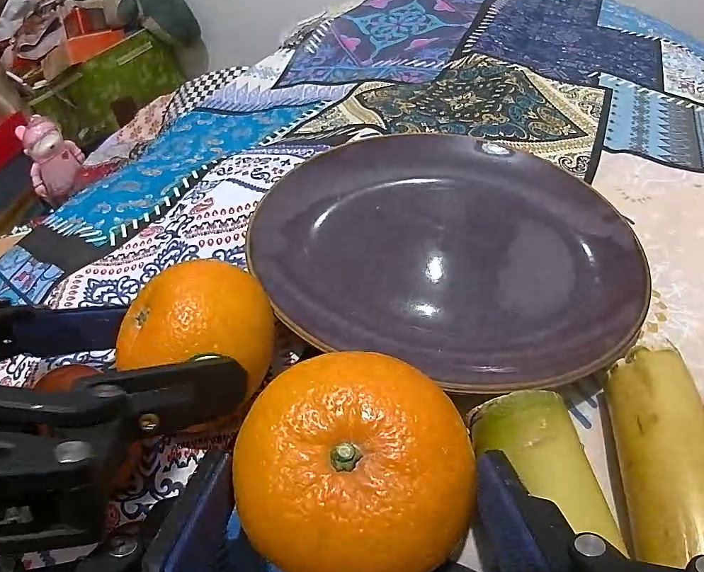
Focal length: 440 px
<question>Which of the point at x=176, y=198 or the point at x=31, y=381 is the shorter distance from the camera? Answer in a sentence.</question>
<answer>It looks like the point at x=31, y=381 is nearer.</answer>
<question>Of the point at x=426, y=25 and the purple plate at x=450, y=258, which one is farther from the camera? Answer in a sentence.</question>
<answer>The farther one is the point at x=426, y=25.</answer>
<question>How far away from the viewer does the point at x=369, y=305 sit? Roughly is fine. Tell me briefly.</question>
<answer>Depth: 184 mm.</answer>
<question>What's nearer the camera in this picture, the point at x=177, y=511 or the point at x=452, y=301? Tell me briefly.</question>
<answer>The point at x=177, y=511, it seems.</answer>
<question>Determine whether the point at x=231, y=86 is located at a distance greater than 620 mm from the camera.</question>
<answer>no</answer>
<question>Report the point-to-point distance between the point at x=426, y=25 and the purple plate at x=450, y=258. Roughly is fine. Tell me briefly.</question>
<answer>Close to 390 mm.</answer>
